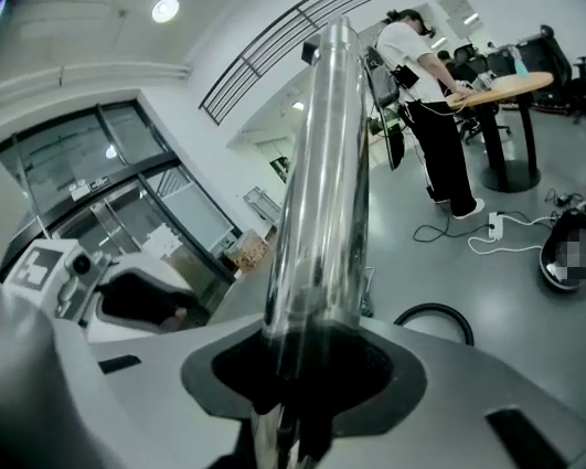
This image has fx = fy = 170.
does point x=205, y=315 sit closer to the lens than point x=203, y=166 does
1) No
2) Yes
2) Yes
does point x=248, y=190 sit closer to the lens than point x=448, y=199 does
1) Yes
2) No
2) No
does point x=173, y=253 sit closer to the lens than point x=421, y=257 does
1) No
2) Yes
1) No
Distance of point x=190, y=189 from the lens?
1) 5.68 m
2) 10.63 m
3) 3.03 m
3) 3.03 m
Say how far point x=421, y=257 is from point x=173, y=253.
1) 1.44 m
2) 14.87 m
3) 6.83 m
4) 3.14 m
4) 3.14 m
